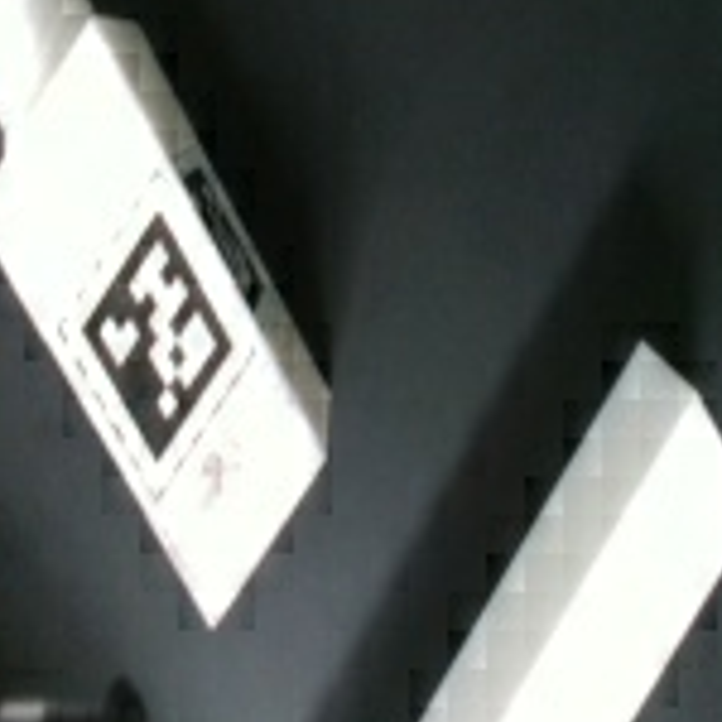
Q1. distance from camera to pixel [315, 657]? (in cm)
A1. roughly 18 cm

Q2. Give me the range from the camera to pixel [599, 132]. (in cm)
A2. roughly 17 cm

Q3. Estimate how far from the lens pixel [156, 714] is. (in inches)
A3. roughly 7 in

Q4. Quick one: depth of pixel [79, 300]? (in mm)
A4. roughly 146 mm

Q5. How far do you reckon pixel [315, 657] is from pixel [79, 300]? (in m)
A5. roughly 0.07 m

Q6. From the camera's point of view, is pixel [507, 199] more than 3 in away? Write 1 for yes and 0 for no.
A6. 1

